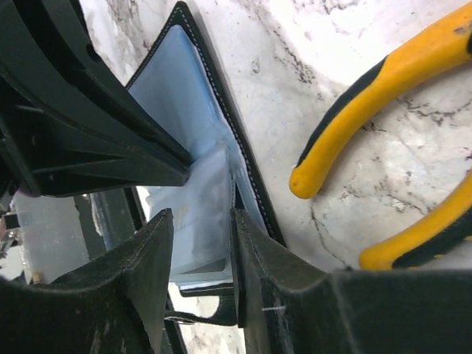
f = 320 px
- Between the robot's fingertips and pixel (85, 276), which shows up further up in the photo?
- In the photo, the robot's fingertips appear further up.
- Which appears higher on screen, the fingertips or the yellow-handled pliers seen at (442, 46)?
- In the camera image, the yellow-handled pliers seen at (442, 46) appears higher than the fingertips.
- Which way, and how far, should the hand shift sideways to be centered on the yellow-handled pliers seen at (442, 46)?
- Estimate: 68 millimetres to the right.
